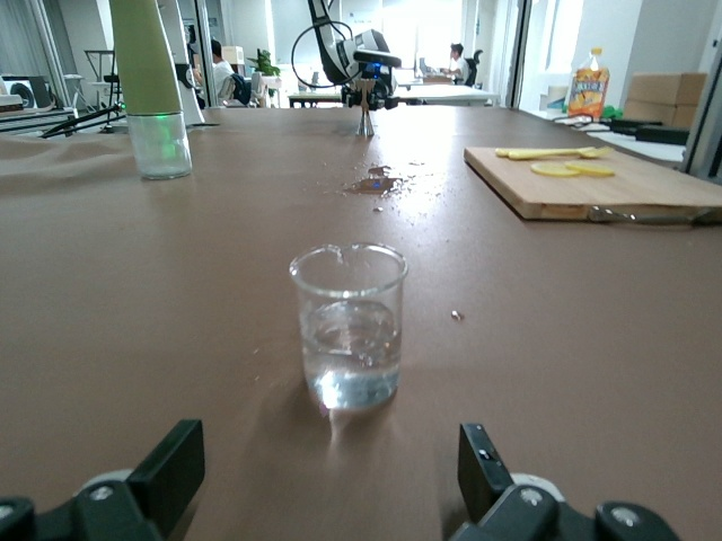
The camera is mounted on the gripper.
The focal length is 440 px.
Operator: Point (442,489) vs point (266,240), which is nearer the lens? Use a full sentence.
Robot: Between point (442,489) and point (266,240), the one that comes first in depth is point (442,489).
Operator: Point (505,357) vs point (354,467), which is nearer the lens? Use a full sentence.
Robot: Between point (505,357) and point (354,467), the one that comes first in depth is point (354,467).
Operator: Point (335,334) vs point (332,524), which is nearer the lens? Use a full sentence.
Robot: Between point (335,334) and point (332,524), the one that comes first in depth is point (332,524).
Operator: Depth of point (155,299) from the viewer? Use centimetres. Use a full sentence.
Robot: The camera's distance to point (155,299) comes out to 28cm.
